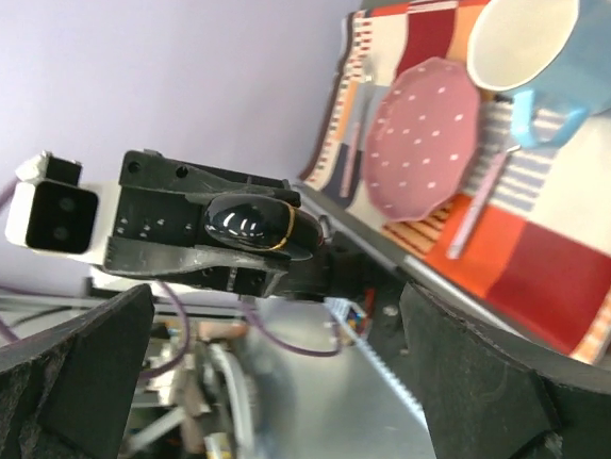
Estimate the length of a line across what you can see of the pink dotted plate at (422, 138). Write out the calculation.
Real span ≈ 19.1 cm
Edge pixels: (390, 218), (453, 62)
Span in the image = √((453 - 390)² + (218 - 62)²) = 168 px
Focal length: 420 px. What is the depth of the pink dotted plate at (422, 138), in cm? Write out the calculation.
Distance from the camera = focal length × real span / span in the image = 420 × 19.1 / 168 = 47.8 cm
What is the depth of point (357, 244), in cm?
60.6
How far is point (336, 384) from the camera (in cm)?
61.0
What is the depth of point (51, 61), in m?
0.610
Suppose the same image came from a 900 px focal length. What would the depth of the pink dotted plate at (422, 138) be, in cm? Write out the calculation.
Distance from the camera = focal length × real span / span in the image = 900 × 19.1 / 168 = 102.3 cm
